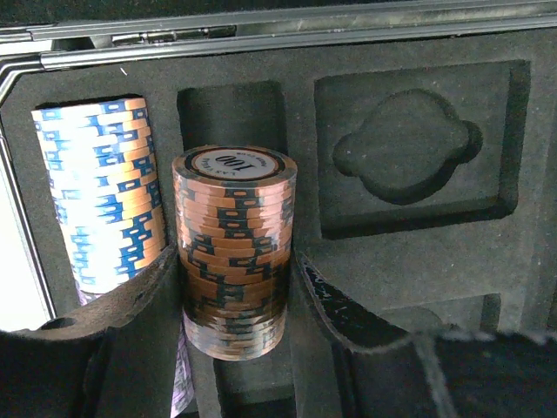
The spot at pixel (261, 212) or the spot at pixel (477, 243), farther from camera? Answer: the spot at pixel (477, 243)
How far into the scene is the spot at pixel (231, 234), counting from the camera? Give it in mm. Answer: about 111 millimeters
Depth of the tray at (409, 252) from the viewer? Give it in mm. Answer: about 173 millimeters
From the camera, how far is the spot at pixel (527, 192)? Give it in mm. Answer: about 174 millimeters
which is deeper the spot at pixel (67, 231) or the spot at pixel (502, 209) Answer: the spot at pixel (502, 209)
